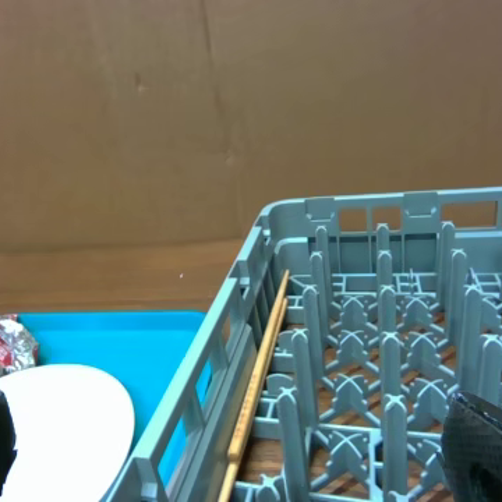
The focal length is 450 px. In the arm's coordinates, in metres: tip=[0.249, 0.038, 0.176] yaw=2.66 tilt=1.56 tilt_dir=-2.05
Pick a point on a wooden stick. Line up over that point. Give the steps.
Wooden stick: pixel (258, 370)
Spot straight below the gripper: below the picture
Error right in the picture ≈ -0.002 m
Error up in the picture ≈ 0.195 m
Picture right, in the arm's axes = (cos(yaw), sin(yaw)) = (cos(2.66), sin(2.66)) = (-0.886, 0.463)
Picture up, in the arm's axes = (-sin(yaw), cos(yaw)) = (-0.463, -0.886)
Move = error right * picture right + error up * picture up = -0.002 * (-0.886, 0.463) + 0.195 * (-0.463, -0.886) = (-0.089, -0.174) m
New position = tip + move = (0.249, 0.038) + (-0.089, -0.174) = (0.160, -0.136) m
Distance to move = sqrt((-0.089)^2 + (-0.174)^2) = 0.195 m
Lined up already (within 0.02 m)? 0.195 >= 0.02, so no
